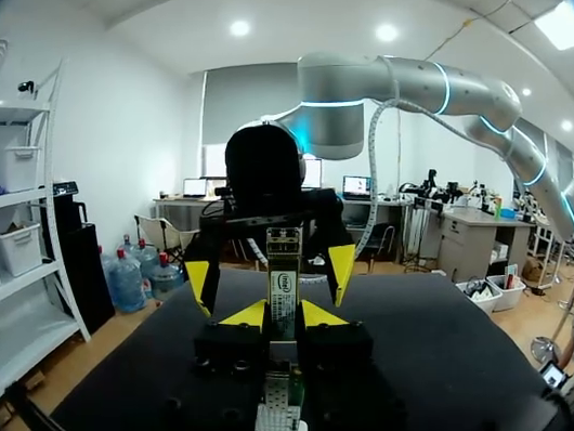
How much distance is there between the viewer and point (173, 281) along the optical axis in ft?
4.357

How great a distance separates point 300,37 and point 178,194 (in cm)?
248.5

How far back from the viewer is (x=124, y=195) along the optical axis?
72.38 inches

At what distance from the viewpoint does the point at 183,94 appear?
2690mm

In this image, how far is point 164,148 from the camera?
2.466m

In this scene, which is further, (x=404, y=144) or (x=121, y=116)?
(x=404, y=144)

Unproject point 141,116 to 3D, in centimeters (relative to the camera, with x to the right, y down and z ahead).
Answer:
(-158.6, -108.8, 194.7)

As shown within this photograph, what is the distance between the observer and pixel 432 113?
0.299 metres

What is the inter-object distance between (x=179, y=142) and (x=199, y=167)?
0.473 metres

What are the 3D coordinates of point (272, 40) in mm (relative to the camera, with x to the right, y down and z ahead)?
(-153, -1966, 2004)

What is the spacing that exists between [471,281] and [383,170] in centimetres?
175.1

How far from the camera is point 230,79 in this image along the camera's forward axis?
2.738 m

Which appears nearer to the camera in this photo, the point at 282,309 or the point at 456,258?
the point at 282,309

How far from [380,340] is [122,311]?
182.2 cm

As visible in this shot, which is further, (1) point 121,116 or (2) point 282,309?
(1) point 121,116

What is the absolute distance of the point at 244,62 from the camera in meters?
2.532

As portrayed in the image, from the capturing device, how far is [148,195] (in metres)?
2.244

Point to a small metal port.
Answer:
[274,420]
